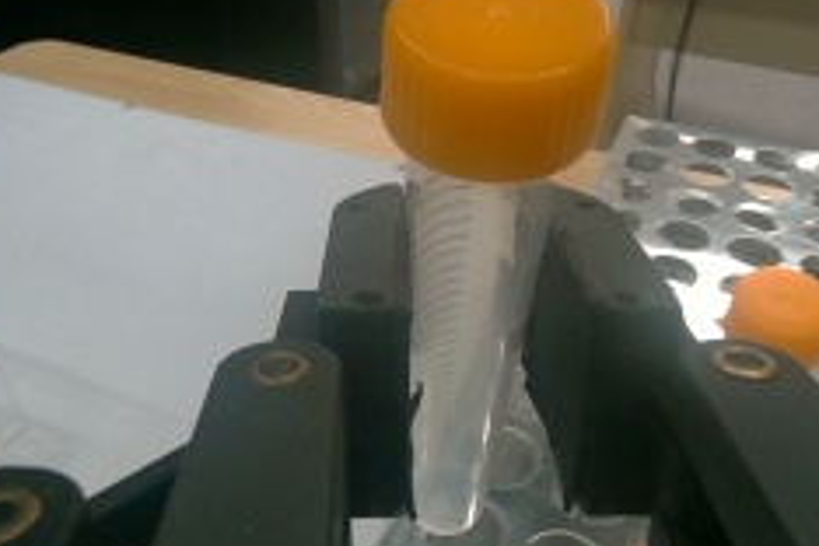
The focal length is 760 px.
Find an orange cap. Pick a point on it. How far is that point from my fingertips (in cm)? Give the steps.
Where the fingertips would meet: pixel (472, 303), depth ≈ 11.2 cm
Orange cap: pixel (498, 36), depth ≈ 6.0 cm
Ahead = object depth − fingertip depth = 6.0 − 11.2 = -5.2 cm
Right of the fingertips ≈ -0.2 cm
Down from the fingertips ≈ -2.4 cm
Total distance = √(ahead² + right² + down²) = √((-5.2)² + (-0.2)² + (-2.4)²) = 5.7 cm
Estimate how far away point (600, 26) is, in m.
0.062
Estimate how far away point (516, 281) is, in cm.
8.0
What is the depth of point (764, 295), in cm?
15.2
